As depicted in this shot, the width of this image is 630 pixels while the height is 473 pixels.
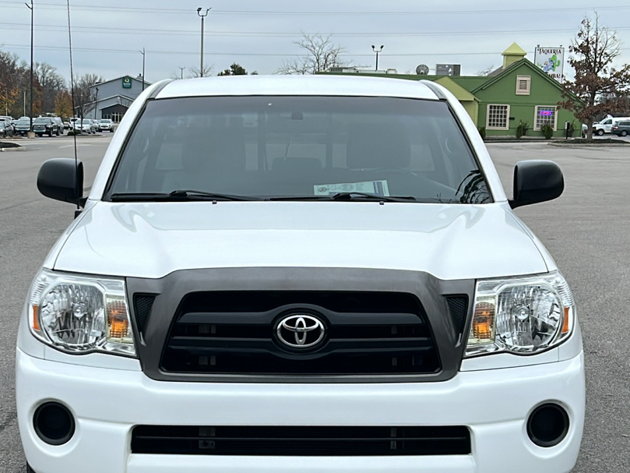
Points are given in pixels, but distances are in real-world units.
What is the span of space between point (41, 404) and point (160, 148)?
1.74 m

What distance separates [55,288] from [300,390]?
90 centimetres

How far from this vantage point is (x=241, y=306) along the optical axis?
11.0 ft

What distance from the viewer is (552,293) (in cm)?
358

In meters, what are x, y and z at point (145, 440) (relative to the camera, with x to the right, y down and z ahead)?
(-0.52, 0.63, 3.28)

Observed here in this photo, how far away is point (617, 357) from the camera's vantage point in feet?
23.8

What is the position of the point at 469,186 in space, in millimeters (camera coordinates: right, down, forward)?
(663, -213, 4665)

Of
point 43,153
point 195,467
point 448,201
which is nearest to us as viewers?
point 195,467

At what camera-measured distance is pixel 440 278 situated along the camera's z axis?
3.41 m

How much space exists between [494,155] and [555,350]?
41498 millimetres

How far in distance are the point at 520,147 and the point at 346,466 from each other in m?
55.6

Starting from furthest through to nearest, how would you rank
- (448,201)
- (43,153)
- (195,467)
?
(43,153), (448,201), (195,467)

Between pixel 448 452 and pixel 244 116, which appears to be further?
pixel 244 116

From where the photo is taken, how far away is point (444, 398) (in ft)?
10.7

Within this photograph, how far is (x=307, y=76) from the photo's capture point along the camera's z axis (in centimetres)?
575

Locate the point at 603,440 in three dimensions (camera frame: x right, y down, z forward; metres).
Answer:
(1.42, 1.01, 5.33)

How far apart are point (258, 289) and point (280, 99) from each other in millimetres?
2035

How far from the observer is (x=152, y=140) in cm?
490

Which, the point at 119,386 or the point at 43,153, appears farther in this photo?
the point at 43,153

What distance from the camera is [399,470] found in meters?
3.23

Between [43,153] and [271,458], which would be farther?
[43,153]

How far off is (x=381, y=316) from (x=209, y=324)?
20.9 inches

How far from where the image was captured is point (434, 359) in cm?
334
